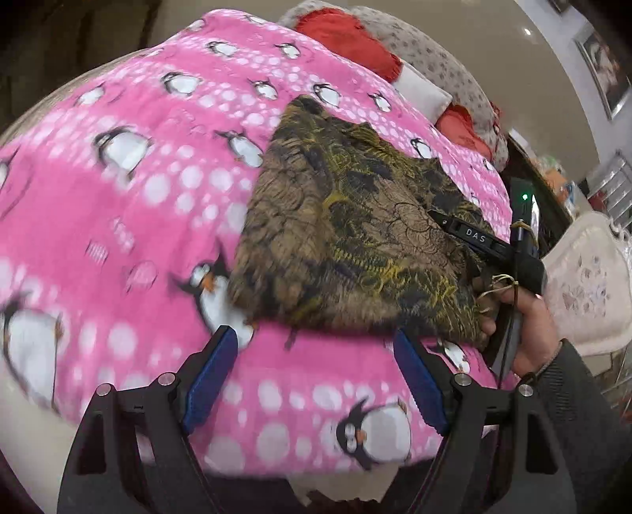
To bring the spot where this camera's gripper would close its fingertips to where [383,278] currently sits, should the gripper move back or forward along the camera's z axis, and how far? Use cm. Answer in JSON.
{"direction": "forward", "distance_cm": 3.3}

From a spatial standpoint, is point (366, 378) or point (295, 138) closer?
point (366, 378)

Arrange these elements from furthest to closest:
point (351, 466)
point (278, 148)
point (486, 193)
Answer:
point (486, 193) > point (278, 148) > point (351, 466)

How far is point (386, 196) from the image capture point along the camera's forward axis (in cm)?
22.0

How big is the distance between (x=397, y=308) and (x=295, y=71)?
1.219 feet

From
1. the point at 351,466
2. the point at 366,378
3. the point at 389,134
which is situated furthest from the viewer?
the point at 389,134

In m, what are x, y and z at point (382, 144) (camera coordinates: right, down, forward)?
(0.090, -0.162, 0.291)

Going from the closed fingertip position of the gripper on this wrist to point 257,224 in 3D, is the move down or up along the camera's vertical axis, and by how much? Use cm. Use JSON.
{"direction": "up", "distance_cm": 5.7}

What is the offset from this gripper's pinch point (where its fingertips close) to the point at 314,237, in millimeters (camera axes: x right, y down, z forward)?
(0, -51, 10)

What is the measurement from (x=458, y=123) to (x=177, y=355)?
1.24 m

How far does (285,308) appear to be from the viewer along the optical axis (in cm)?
12.6

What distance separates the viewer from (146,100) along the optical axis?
152mm

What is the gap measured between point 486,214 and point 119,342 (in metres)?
0.64

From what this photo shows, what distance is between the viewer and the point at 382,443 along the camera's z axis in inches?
4.61

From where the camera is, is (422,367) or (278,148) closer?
(422,367)

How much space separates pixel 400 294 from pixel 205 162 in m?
0.17

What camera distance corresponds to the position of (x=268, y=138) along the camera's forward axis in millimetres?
215

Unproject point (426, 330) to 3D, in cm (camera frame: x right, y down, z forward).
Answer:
(8.5, 5.0, 16.8)

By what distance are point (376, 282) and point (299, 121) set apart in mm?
166

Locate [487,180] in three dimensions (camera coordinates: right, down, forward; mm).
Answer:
(511, -253, 559)

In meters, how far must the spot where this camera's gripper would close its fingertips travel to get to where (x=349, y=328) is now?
0.02

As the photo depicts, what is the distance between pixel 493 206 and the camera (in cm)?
46.6

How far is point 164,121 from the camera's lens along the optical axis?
15.5cm

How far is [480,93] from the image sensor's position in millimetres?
763

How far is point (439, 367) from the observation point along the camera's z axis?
0.256 ft

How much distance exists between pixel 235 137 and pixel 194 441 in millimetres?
228

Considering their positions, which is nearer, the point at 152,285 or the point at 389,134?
the point at 152,285
